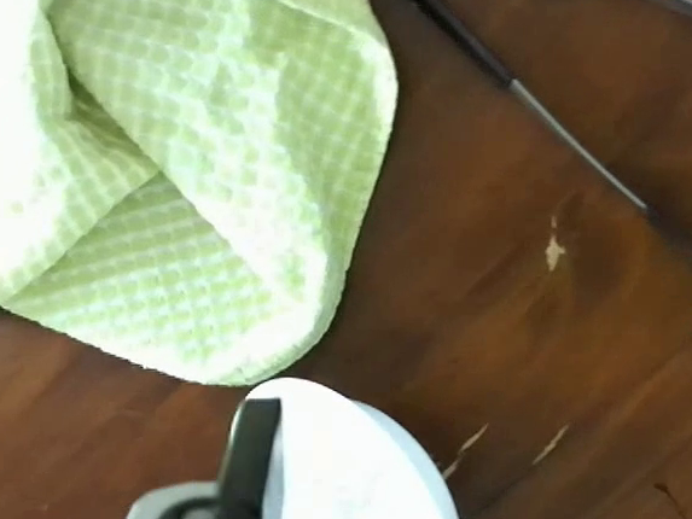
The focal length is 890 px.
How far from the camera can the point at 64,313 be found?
16.96 inches

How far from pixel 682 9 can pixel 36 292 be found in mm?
319

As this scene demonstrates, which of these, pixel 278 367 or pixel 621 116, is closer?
pixel 621 116

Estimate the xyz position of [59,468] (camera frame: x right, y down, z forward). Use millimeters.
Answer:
(-148, 109, 453)

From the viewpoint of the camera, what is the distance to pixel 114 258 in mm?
425

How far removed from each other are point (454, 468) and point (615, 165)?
0.515 feet

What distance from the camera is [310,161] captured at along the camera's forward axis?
391 mm

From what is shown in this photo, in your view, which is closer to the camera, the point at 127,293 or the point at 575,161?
the point at 575,161

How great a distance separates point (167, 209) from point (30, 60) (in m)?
0.088

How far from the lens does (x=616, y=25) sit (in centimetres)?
38.6

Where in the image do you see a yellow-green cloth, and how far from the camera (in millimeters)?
(208,192), 395 millimeters

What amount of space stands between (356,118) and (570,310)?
0.129 metres

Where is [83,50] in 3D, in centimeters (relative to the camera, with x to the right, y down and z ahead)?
(-11.4, -9.1, 39.6)

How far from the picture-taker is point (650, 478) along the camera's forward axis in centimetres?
39.8

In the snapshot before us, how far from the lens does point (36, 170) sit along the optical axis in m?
0.388

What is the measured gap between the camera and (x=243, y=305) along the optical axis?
16.35 inches

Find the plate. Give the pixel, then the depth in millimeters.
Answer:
[362,494], 357 millimeters

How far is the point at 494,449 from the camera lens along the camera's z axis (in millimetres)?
410
